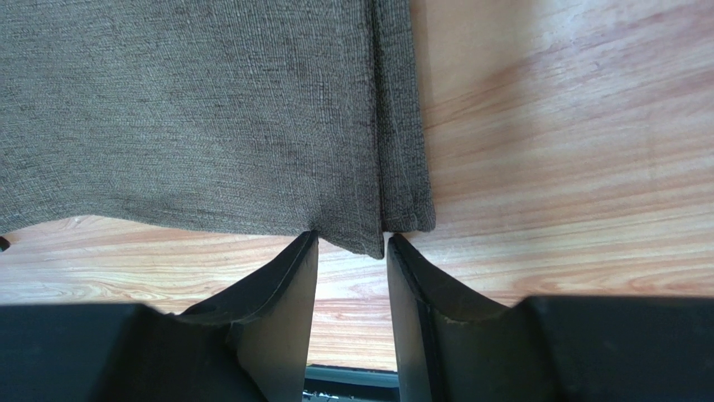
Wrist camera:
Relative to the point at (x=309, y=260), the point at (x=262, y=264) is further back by 62 mm.
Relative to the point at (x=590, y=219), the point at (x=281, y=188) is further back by 26 mm.
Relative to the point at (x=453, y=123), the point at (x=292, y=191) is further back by 31 mm.
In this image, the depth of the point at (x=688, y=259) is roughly 117 mm.
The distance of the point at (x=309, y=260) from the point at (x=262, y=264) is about 71 mm.
